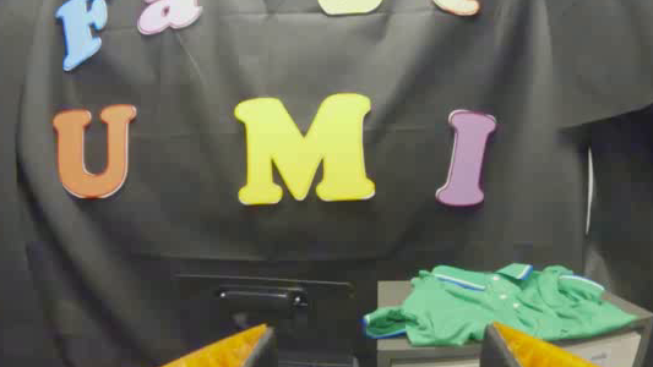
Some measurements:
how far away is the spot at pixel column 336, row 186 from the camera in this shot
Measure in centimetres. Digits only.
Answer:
104.4
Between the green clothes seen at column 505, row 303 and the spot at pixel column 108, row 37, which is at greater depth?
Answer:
spot at pixel column 108, row 37
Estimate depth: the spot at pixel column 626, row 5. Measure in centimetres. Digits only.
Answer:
60.5
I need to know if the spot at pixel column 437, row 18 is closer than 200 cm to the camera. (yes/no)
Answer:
Yes.
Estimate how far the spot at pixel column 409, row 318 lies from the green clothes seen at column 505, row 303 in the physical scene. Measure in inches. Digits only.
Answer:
6.6
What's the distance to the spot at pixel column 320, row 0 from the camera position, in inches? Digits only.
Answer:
40.4
